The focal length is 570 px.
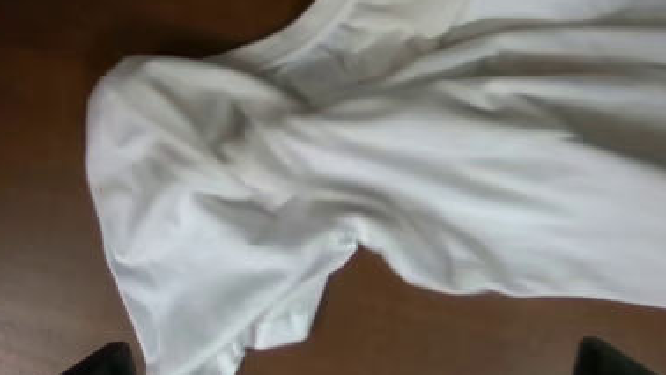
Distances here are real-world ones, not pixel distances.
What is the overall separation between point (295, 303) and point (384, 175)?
0.11m

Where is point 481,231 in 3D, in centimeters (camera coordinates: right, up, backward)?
(9.8, -2.9, -37.4)

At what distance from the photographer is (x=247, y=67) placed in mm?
377

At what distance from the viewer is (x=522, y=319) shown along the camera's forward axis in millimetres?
397

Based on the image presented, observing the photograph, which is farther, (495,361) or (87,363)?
(495,361)

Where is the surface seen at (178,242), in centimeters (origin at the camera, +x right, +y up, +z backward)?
(-9.6, -3.4, -36.3)

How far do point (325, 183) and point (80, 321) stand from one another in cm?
20.2

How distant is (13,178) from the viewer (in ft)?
1.34

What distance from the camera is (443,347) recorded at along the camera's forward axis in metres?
0.40

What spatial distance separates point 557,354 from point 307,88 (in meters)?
0.25

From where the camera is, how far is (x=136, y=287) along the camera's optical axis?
0.37 metres

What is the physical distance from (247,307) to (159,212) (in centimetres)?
8.2

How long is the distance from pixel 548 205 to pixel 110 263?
28.5cm

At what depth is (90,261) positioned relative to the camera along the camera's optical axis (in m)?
0.41

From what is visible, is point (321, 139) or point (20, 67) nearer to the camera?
point (321, 139)

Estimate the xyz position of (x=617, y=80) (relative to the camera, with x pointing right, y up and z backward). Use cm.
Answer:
(18.8, 7.1, -36.5)

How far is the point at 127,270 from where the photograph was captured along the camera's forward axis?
1.216ft

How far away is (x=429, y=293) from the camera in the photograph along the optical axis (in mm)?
399

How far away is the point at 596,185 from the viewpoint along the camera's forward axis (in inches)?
14.14

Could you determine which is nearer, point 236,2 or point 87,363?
point 87,363

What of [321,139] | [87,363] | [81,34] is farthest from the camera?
[81,34]

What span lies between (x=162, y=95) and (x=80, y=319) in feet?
0.57

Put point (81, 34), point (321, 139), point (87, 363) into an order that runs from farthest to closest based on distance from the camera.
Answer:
1. point (81, 34)
2. point (321, 139)
3. point (87, 363)
